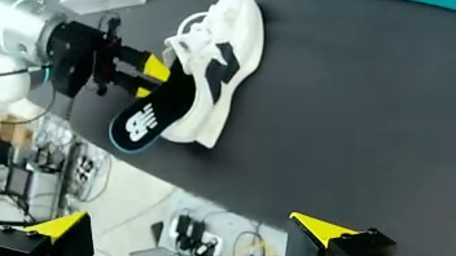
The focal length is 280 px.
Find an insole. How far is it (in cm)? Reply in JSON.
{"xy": [139, 126], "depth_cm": 35.7}
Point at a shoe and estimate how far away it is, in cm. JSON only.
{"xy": [216, 45], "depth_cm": 41.6}
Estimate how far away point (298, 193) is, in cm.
36.7
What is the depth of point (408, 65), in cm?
30.2
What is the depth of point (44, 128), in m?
2.24
